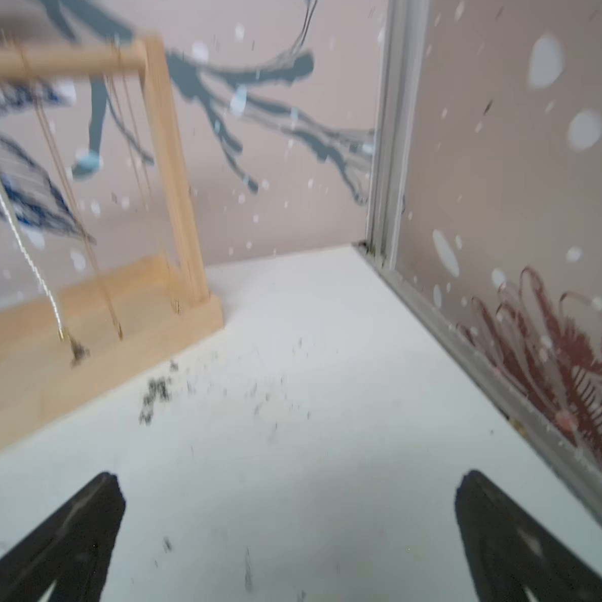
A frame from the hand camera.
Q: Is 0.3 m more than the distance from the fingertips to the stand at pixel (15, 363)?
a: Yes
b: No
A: b
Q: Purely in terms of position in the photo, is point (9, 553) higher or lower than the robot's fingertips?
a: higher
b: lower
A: b
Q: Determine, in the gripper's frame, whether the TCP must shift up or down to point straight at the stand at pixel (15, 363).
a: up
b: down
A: b
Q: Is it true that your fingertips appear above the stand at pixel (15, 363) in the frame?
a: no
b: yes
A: a
